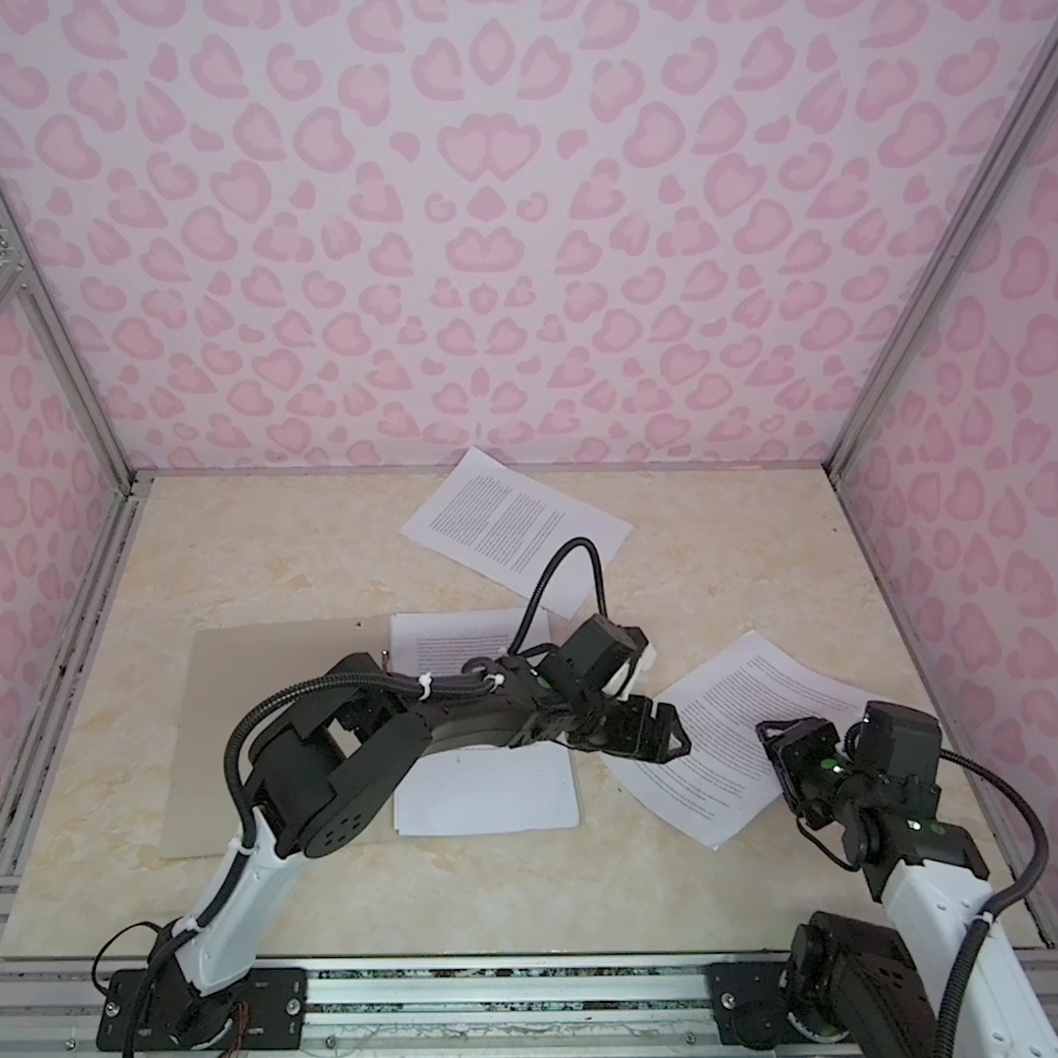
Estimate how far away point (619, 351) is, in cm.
110.4
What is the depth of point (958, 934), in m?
0.51
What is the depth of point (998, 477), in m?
0.93
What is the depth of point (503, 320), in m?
1.06
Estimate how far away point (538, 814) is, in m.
0.86
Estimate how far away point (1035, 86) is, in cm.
81.2
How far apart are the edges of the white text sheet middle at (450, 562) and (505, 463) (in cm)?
21.0
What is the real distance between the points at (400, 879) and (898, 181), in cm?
101.4
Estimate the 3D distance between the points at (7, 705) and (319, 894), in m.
0.48
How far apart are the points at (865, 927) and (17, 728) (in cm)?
99.9
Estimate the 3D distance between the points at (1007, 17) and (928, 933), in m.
0.90
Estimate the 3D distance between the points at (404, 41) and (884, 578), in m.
1.00
